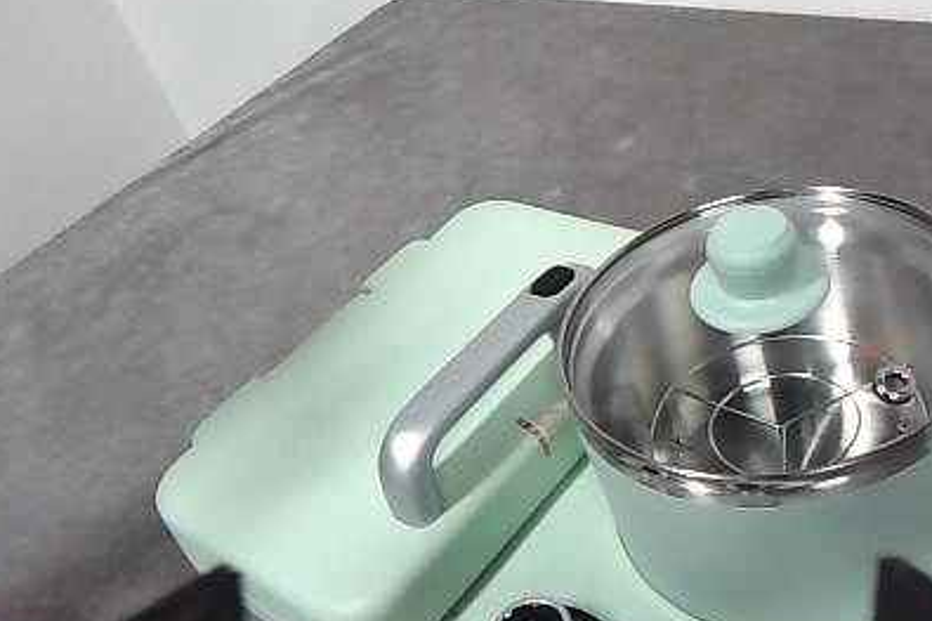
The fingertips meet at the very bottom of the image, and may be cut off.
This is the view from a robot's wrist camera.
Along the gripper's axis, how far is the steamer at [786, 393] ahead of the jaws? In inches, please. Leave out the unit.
10.1
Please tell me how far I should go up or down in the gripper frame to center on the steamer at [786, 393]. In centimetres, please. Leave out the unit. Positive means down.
8.9
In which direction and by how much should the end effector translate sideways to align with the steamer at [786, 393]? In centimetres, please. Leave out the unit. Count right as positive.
8.5
